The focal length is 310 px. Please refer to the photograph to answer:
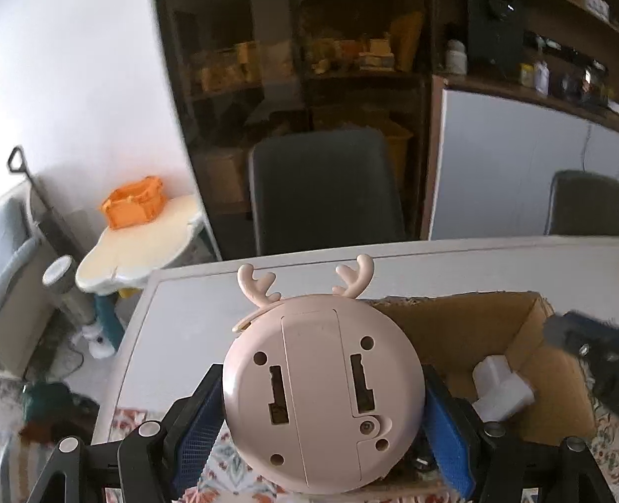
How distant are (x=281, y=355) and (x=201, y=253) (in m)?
1.28

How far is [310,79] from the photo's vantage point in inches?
35.43

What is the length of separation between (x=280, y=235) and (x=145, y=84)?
3.347ft

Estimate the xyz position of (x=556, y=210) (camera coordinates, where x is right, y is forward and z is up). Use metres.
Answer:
(0.541, 0.511, 0.111)

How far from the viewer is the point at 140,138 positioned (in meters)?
1.24

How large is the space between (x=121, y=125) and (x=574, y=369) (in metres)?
1.69

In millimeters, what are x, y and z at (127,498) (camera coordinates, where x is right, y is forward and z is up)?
(-41, 41, -51)

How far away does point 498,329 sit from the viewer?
257mm

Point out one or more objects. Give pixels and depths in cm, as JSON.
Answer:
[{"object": "round pink deer-antler gadget", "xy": [322, 394], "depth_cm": 8.3}, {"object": "orange basket", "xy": [133, 203], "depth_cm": 120.4}, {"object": "table", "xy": [186, 305], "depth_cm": 48.3}, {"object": "cardboard box", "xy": [551, 384], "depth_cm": 19.3}, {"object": "dark chair", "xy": [325, 191], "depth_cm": 79.9}]

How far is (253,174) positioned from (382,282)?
18.61 inches

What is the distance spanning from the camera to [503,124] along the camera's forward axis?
78.8cm

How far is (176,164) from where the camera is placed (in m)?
1.34

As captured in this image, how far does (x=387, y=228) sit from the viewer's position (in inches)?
32.77

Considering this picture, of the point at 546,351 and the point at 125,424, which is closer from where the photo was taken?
the point at 546,351

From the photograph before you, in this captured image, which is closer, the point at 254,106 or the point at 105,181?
the point at 254,106

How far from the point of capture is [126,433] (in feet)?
0.99

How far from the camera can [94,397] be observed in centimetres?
109.6

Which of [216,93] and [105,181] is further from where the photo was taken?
[105,181]
